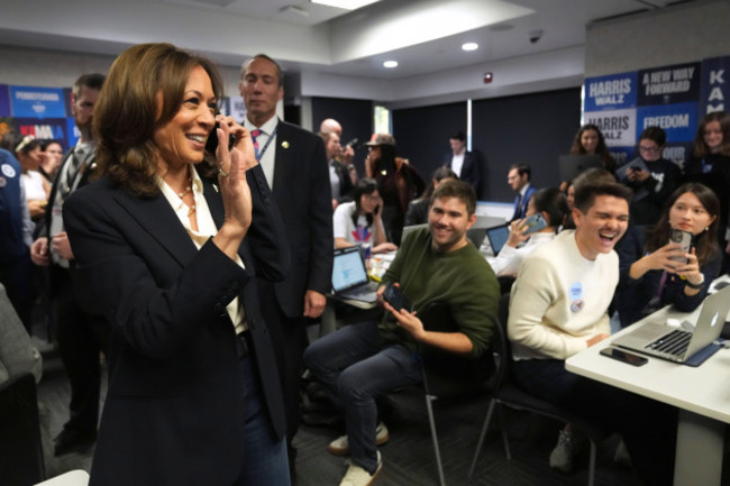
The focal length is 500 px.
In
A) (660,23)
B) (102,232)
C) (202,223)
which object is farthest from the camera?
(660,23)

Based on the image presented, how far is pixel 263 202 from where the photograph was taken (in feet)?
3.92

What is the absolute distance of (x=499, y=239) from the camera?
383 centimetres

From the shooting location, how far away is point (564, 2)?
4.47m

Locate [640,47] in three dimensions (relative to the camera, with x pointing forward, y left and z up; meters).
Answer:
(4.82, -2.63, 1.87)

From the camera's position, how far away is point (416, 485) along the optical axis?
2.27 meters

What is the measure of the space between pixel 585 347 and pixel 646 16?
4.11 meters

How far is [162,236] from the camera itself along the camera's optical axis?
94cm

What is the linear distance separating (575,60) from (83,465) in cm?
686

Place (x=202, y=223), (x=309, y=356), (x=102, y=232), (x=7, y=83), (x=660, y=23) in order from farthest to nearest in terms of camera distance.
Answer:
1. (x=7, y=83)
2. (x=660, y=23)
3. (x=309, y=356)
4. (x=202, y=223)
5. (x=102, y=232)

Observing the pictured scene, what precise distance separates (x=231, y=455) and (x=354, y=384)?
3.80ft

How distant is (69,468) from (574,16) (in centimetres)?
541

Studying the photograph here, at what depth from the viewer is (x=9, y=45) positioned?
5.50 metres

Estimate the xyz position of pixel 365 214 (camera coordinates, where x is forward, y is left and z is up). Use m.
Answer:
(3.74, 0.00, 0.21)

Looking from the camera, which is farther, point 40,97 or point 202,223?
point 40,97

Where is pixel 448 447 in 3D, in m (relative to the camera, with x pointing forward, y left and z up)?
(2.58, -0.43, -1.04)

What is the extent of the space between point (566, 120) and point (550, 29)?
196cm

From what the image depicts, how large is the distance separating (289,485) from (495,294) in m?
1.24

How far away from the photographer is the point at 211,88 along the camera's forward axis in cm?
104

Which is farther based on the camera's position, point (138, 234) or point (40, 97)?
point (40, 97)

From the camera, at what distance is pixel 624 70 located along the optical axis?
16.3ft

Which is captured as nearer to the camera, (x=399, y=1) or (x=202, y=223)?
(x=202, y=223)

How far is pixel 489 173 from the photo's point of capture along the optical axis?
817 centimetres
